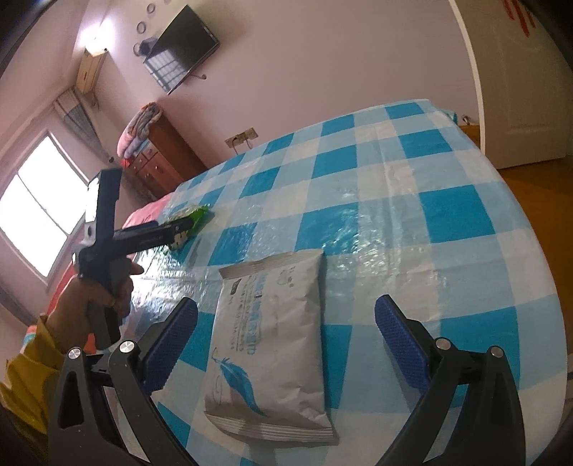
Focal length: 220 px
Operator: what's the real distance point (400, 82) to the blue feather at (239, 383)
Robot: Approximately 1386 mm.
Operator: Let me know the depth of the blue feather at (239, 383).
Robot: Approximately 111 mm.
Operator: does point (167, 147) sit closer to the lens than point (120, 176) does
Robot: No.
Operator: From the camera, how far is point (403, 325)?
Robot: Approximately 80 mm.
